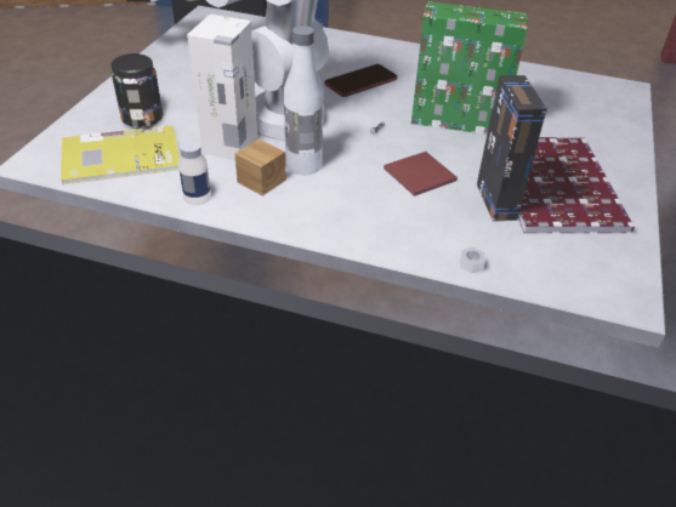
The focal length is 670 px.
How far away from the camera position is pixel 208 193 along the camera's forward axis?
102.2 cm

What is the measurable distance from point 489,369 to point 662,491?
0.204 metres

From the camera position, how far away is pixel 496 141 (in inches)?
38.50

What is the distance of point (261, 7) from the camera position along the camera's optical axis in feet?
7.325

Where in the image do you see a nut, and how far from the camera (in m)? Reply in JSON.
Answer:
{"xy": [475, 256], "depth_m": 0.944}

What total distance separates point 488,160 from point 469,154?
13.4cm

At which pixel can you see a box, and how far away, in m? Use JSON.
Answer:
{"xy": [510, 146], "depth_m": 0.925}

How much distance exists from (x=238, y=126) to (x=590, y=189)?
57.0 centimetres

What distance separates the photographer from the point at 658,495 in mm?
602

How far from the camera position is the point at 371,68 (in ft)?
4.450

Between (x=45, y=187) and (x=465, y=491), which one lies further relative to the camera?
(x=45, y=187)

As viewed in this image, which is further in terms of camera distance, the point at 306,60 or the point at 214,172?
the point at 214,172

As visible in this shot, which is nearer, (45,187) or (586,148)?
(45,187)

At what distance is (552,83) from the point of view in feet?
4.443

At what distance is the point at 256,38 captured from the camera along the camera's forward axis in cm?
107.1

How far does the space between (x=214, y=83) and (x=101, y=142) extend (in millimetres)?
238

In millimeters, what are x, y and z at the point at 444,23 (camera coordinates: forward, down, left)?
(1084, -373, -173)

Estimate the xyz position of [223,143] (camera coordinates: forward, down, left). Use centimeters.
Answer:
(109.9, -17.9, 18.6)

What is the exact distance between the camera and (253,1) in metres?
2.228

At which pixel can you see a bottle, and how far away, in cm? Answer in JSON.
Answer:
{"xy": [193, 174], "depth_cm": 98.4}
